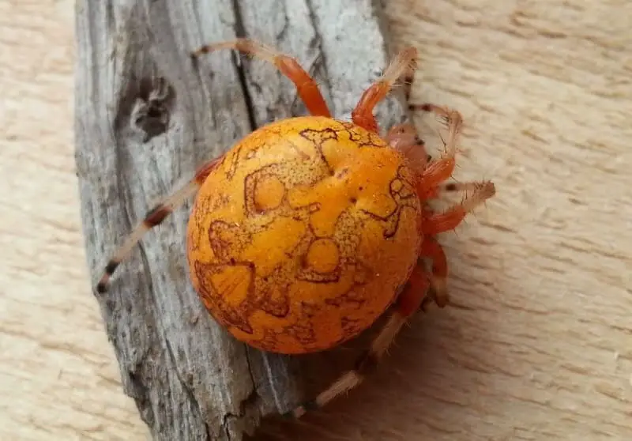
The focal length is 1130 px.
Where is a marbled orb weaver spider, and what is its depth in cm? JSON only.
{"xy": [317, 222], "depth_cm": 7.2}
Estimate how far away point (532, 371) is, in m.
0.086
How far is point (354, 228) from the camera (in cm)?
7.2
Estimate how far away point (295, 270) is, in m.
0.072
